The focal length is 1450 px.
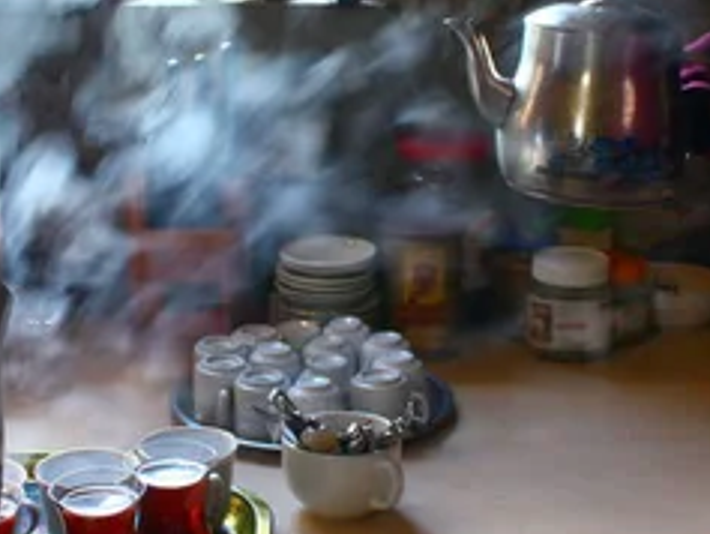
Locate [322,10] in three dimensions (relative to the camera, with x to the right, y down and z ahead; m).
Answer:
(-0.04, -0.28, 1.60)

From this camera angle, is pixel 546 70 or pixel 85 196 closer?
pixel 546 70

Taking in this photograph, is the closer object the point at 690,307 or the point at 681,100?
the point at 681,100

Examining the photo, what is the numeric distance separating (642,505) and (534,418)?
0.20 meters

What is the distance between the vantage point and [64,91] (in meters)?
1.61

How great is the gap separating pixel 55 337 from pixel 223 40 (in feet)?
1.23

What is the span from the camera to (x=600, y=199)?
1241mm

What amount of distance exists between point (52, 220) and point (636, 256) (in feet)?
2.17

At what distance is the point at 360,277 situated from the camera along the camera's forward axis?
154 centimetres

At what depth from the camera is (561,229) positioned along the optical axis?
1.66 m

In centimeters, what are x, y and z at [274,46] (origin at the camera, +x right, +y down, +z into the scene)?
(-9, -25, 160)

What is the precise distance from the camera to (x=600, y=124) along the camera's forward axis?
1.21 metres

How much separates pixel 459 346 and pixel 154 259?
34 centimetres

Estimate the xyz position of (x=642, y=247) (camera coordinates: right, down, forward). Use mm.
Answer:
(340, -24, 1746)

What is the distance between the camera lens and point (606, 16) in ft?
3.99

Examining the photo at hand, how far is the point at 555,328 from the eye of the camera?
156cm

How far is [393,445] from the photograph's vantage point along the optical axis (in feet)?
3.91

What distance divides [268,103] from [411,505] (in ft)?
1.88

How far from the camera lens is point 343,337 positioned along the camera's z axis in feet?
4.69

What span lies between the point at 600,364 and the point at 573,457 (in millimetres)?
248
